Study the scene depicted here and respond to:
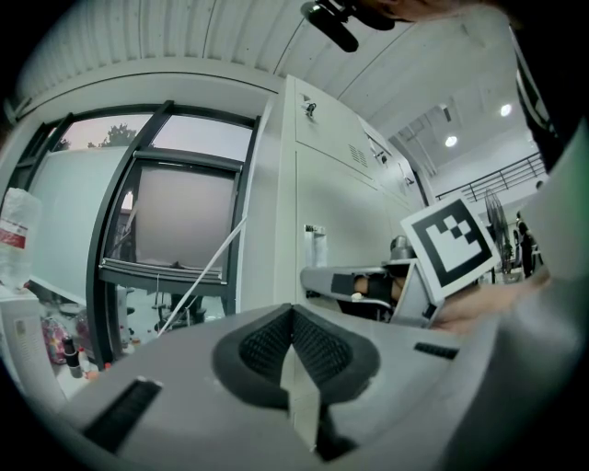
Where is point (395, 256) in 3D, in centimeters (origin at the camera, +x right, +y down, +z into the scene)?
(9.2, 1.9, 11.0)

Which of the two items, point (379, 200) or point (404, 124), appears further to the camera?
point (404, 124)

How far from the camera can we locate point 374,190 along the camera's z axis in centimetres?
33.7

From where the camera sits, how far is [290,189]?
0.209m

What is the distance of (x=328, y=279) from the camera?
0.131 metres

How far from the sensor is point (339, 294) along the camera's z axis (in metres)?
0.118

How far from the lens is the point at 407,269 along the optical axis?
8.8 cm

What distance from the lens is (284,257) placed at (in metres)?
0.177

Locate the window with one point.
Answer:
[174, 239]

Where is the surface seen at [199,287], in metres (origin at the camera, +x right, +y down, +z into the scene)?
(-0.530, 0.293, 0.665)

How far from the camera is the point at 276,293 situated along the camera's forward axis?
16.1 centimetres

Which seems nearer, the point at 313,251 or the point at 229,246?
the point at 313,251

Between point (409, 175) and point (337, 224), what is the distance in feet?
2.535

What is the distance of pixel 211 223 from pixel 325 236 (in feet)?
3.010

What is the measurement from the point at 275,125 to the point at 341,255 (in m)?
0.362

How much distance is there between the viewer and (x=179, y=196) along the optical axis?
0.800m

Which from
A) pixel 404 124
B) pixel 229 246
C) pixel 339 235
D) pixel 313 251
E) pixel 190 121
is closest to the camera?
pixel 313 251

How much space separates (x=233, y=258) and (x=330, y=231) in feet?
2.303
